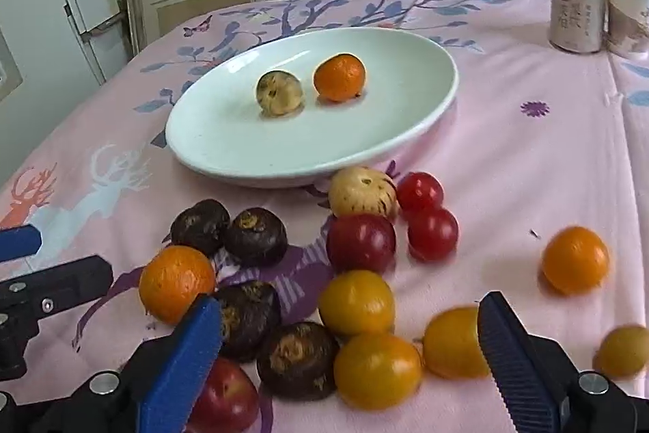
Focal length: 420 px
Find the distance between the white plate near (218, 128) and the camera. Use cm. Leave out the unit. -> 37.3
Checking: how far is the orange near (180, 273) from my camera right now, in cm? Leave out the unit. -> 21.0
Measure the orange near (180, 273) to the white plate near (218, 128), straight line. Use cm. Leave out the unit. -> 19.4
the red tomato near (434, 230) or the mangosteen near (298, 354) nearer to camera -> mangosteen
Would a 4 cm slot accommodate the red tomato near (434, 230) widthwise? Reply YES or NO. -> YES
